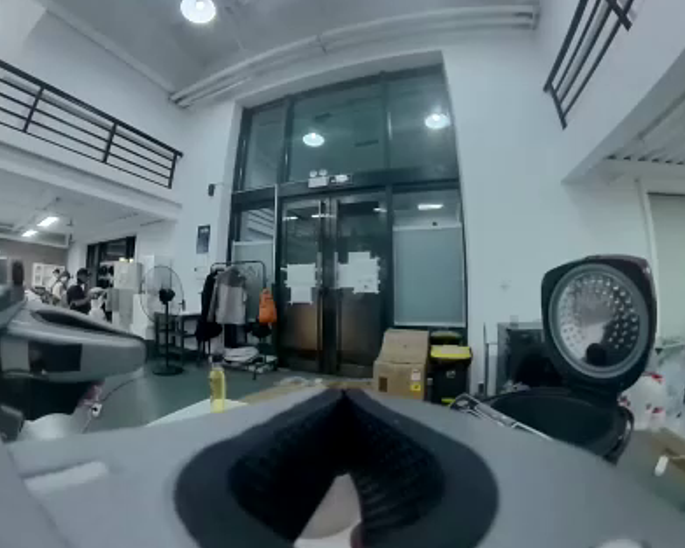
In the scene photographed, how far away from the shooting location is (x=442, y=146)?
3.167 m

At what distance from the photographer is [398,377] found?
2.343 m

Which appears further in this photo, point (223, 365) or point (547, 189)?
point (223, 365)

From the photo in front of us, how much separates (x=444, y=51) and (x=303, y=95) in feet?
7.699

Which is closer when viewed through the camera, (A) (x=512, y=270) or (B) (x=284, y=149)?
(A) (x=512, y=270)

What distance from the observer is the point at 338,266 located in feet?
11.648

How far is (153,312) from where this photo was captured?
368.2cm

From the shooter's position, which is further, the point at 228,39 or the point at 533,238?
the point at 228,39

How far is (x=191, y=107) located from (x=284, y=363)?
503.9cm

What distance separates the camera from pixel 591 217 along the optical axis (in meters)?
2.256

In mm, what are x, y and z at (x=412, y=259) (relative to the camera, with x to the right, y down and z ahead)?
(886, -174, 3257)

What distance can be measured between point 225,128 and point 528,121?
180.58 inches

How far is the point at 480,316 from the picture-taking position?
8.772 feet

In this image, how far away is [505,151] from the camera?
262.2 centimetres

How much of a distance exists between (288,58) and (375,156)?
2.149 metres

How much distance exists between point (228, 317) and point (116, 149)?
10.391ft

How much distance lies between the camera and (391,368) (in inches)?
93.56

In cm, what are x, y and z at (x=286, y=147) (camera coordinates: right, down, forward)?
(-90.1, -200.9, 389.7)

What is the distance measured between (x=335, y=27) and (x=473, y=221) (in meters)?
3.663

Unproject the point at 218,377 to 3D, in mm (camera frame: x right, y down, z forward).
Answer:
(-394, 330, 768)

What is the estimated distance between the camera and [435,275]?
3.155m
